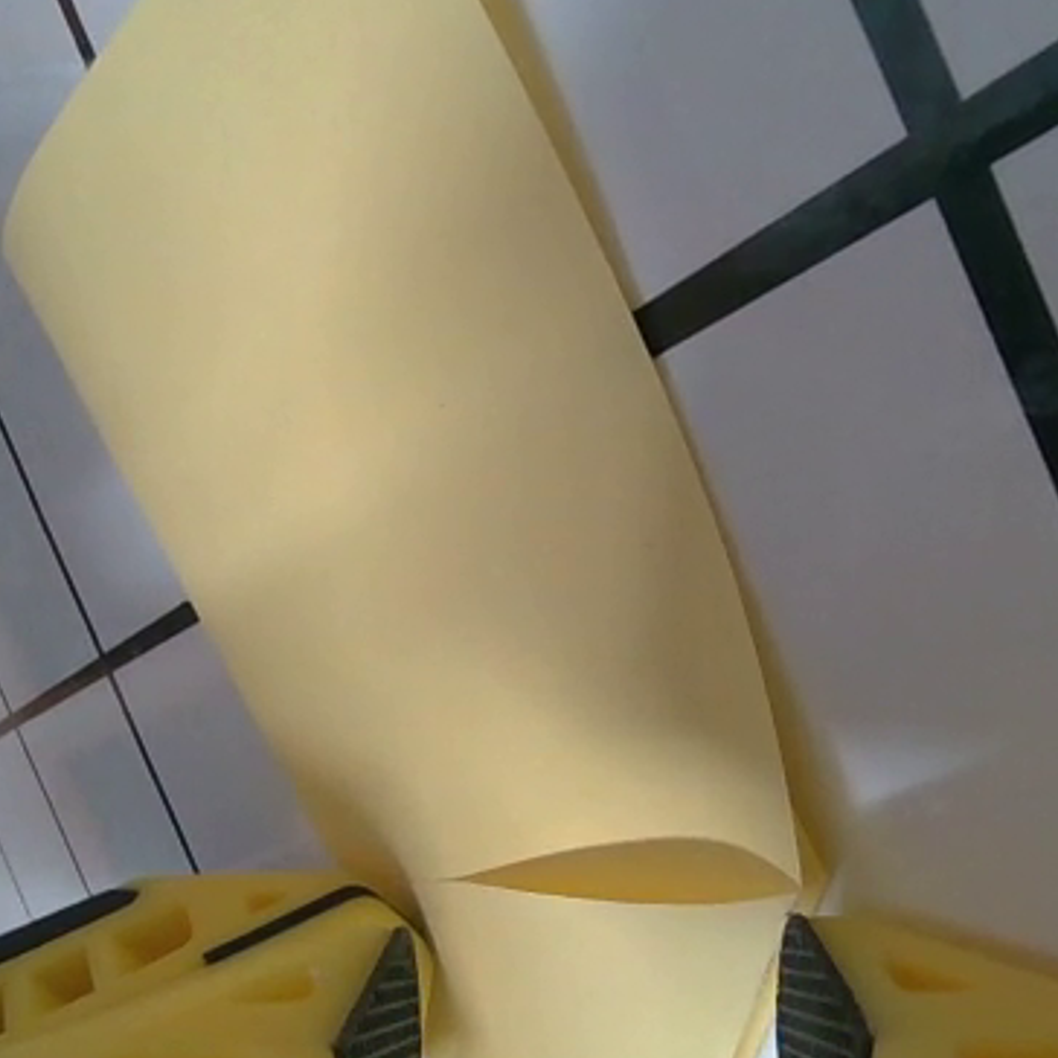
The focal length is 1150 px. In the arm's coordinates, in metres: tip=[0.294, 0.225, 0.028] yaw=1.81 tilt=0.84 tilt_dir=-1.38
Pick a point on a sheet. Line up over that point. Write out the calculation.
Sheet: at (402, 428)
Going straight down, the gripper lands at: (728, 889)
Offset right in the picture ~ -0.043 m
Offset up in the picture ~ 0.033 m
Picture right, in the arm's axes = (cos(yaw), sin(yaw)) = (cos(1.81), sin(1.81)) = (-0.237, 0.972)
Picture up, in the arm's axes = (-sin(yaw), cos(yaw)) = (-0.972, -0.237)
Move = offset right * picture right + offset up * picture up = -0.043 * (-0.237, 0.972) + 0.033 * (-0.972, -0.237) = (-0.022, -0.050) m
New position = tip + move = (0.294, 0.225) + (-0.022, -0.050) = (0.272, 0.175) m
Distance to move = sqrt((-0.022)**2 + (-0.050)**2) = 0.055 m
Lined up before moving (within 0.02 m)? 0.055 >= 0.02, so no
